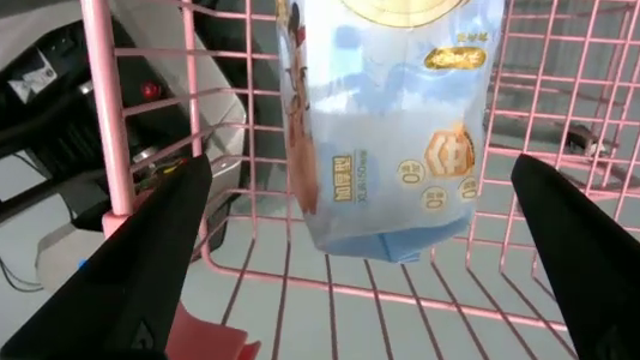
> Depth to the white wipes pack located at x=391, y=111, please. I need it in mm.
I'd estimate 136 mm.
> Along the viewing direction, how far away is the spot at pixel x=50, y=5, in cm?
I'd say 61 cm.
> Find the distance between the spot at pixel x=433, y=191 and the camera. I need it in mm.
Approximately 144 mm.
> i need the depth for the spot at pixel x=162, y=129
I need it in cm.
About 69 cm from the camera.
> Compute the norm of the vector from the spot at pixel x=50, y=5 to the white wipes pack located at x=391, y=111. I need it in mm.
Somewhere around 685 mm.
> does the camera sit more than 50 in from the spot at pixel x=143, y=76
no
